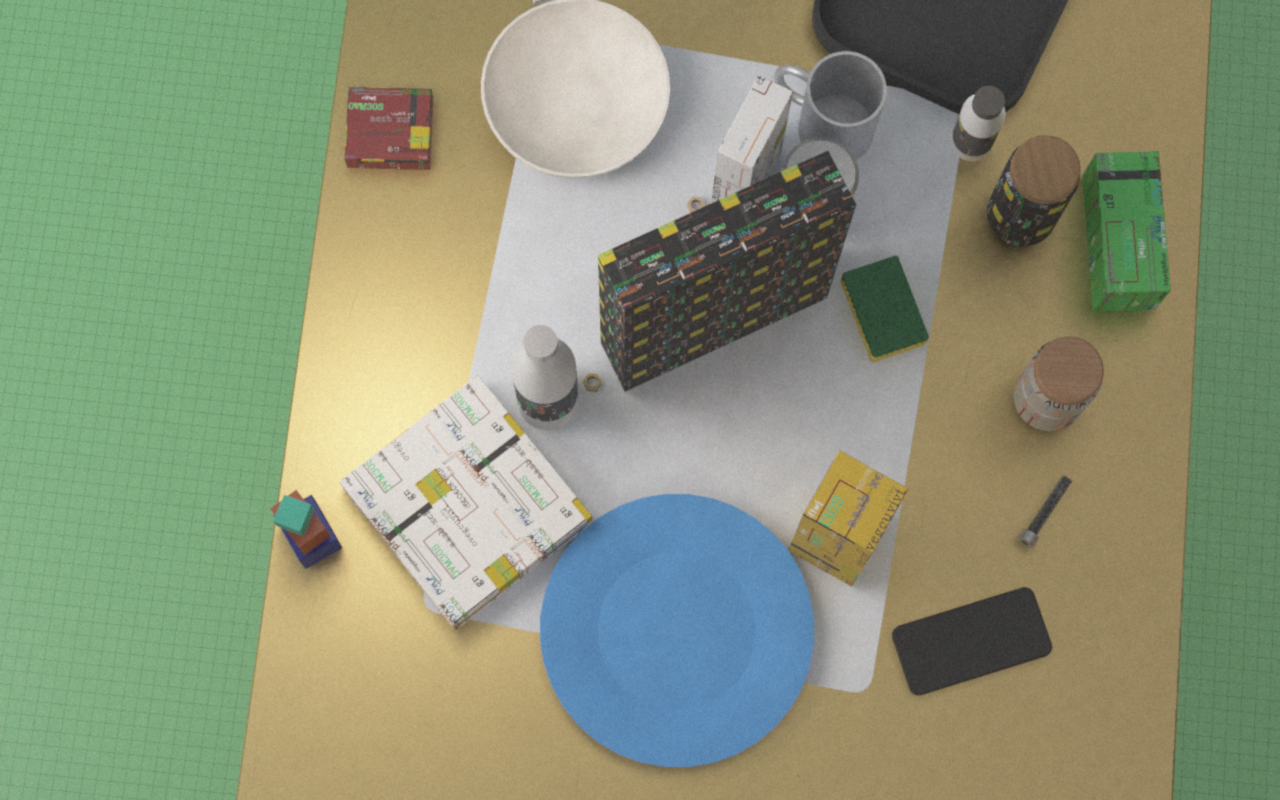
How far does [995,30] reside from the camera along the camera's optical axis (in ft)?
7.931

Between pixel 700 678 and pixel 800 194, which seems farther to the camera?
pixel 700 678

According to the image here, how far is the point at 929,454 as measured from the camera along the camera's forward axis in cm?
231.9

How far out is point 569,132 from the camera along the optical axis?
2.387 m

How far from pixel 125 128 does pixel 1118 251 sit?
1.424 metres

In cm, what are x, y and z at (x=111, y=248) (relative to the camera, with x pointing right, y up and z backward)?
(-68.7, 19.7, -308.3)

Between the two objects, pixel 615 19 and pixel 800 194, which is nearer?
pixel 800 194

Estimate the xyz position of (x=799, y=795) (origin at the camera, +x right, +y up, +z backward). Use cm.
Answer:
(15.1, -37.4, -224.2)

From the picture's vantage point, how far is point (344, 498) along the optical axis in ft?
7.560

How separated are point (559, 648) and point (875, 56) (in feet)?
2.238

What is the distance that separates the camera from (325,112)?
3.129 m

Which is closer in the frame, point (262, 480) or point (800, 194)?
point (800, 194)

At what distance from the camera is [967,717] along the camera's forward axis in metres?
2.261

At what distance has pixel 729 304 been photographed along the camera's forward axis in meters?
2.189

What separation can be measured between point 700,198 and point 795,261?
0.243 m

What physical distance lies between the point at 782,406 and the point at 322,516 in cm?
46.0

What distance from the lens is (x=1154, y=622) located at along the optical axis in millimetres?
2283
